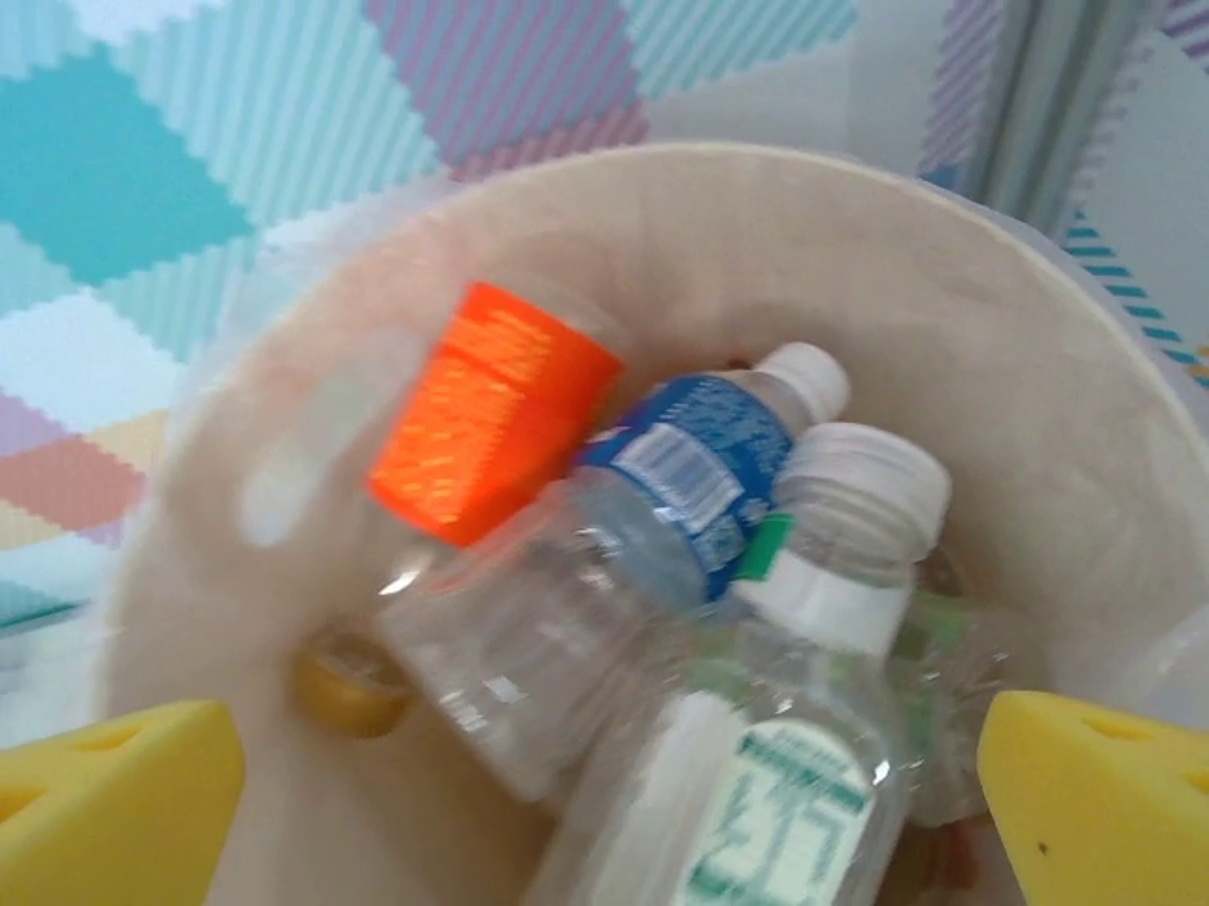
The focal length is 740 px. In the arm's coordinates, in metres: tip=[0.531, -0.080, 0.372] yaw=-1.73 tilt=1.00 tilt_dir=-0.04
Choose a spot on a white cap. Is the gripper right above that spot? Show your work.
White cap: pixel (807, 369)
Spot straight below the gripper: (666, 790)
Error right in the image ≈ 0.047 m
Error up in the image ≈ 0.128 m
Image right, in the arm's axes = (cos(yaw), sin(yaw)) = (cos(-1.73), sin(-1.73)) = (-0.159, -0.987)
Image up, in the arm's axes = (-sin(yaw), cos(yaw)) = (0.987, -0.159)
Move = error right × image right + error up × image up = 0.047 × (-0.159, -0.987) + 0.128 × (0.987, -0.159) = (0.119, -0.067) m
New position = tip + move = (0.531, -0.080) + (0.119, -0.067) = (0.650, -0.147) m
Length of the move = √(0.119² + (-0.067)²) = 0.137 m
Lined up (within 0.02 m)? 0.137 ≥ 0.02, so no
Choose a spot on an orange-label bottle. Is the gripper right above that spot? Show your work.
Orange-label bottle: pixel (510, 391)
Spot straight below the gripper: (666, 790)
Error right in the image ≈ -0.042 m
Error up in the image ≈ 0.113 m
Image right, in the arm's axes = (cos(yaw), sin(yaw)) = (cos(-1.73), sin(-1.73)) = (-0.159, -0.987)
Image up, in the arm's axes = (-sin(yaw), cos(yaw)) = (0.987, -0.159)
Move = error right × image right + error up × image up = -0.042 × (-0.159, -0.987) + 0.113 × (0.987, -0.159) = (0.118, 0.023) m
New position = tip + move = (0.531, -0.080) + (0.118, 0.023) = (0.649, -0.057) m
Length of the move = √(0.118² + 0.023²) = 0.120 m
Lined up (within 0.02 m)? 0.120 ≥ 0.02, so no
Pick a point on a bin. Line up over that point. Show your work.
Bin: pixel (979, 350)
Spot straight below the gripper: (666, 790)
Error right in the image ≈ 0.091 m
Error up in the image ≈ 0.114 m
Image right, in the arm's axes = (cos(yaw), sin(yaw)) = (cos(-1.73), sin(-1.73)) = (-0.159, -0.987)
Image up, in the arm's axes = (-sin(yaw), cos(yaw)) = (0.987, -0.159)
Move = error right × image right + error up × image up = 0.091 × (-0.159, -0.987) + 0.114 × (0.987, -0.159) = (0.098, -0.108) m
New position = tip + move = (0.531, -0.080) + (0.098, -0.108) = (0.629, -0.188) m
Length of the move = √(0.098² + (-0.108)²) = 0.146 m
Lined up already (within 0.02 m)? 0.146 ≥ 0.02, so no
